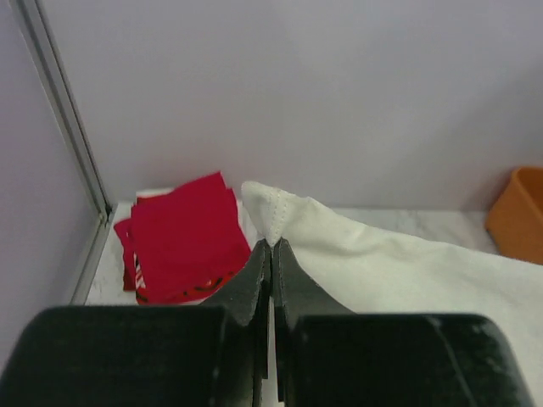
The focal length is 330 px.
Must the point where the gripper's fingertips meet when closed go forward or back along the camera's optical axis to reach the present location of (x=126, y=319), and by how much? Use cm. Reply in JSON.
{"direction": "back", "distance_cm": 11.6}

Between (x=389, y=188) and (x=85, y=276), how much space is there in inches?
27.88

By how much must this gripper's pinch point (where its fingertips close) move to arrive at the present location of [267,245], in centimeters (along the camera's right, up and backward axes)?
(-0.2, 0.2, 1.5)

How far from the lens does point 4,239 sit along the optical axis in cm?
46.4

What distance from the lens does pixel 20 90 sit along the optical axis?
0.49 m

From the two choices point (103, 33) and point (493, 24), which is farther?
point (493, 24)

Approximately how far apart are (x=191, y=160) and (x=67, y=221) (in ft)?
0.88

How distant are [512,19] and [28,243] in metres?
0.87

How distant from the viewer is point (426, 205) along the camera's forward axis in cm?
88.4

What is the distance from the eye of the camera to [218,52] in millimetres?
558

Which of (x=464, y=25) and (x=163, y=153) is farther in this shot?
(x=163, y=153)

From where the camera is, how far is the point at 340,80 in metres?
0.61

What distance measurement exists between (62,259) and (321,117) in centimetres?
57.0

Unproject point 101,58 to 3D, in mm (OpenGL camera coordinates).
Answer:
(-292, 245, -549)

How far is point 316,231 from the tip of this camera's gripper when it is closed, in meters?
0.09

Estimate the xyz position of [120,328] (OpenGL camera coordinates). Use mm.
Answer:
(-15, -12, -33)

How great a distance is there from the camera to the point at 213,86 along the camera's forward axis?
60.3 centimetres

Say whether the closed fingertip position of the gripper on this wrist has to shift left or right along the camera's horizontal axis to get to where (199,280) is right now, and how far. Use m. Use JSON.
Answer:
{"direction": "left", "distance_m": 0.127}

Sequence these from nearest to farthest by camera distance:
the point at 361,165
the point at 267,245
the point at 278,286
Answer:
the point at 278,286 < the point at 267,245 < the point at 361,165

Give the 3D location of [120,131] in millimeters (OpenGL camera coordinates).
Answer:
(-310, 147, -654)

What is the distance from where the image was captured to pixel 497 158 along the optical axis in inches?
30.75

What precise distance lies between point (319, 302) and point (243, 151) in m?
0.65

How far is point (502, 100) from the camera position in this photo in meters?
0.66

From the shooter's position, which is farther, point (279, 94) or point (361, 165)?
point (361, 165)

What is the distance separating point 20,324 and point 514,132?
1.01 meters

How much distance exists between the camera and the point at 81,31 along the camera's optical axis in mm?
518

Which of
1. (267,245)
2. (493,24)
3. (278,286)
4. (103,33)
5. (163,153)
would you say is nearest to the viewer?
(278,286)
